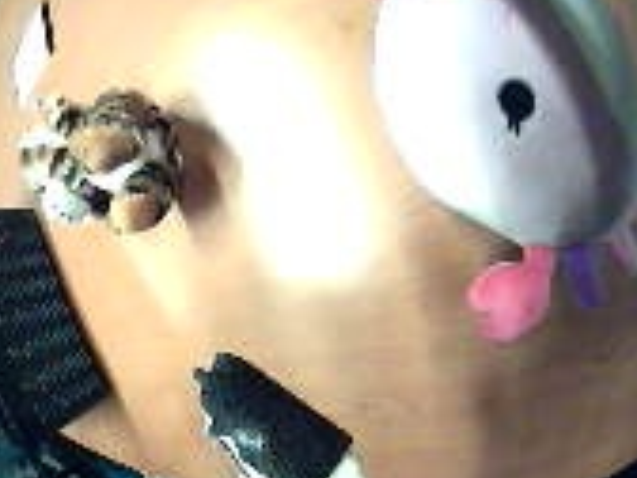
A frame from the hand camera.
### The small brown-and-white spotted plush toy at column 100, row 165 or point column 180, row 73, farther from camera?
Point column 180, row 73.

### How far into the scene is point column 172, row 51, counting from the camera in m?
0.186 metres.

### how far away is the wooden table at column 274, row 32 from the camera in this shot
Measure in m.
0.166 metres.

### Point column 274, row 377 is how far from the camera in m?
0.197 metres.

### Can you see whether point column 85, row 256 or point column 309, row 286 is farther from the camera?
Point column 85, row 256.

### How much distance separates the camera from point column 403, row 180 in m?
0.161 metres.

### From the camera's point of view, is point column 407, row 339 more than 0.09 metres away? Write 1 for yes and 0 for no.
1

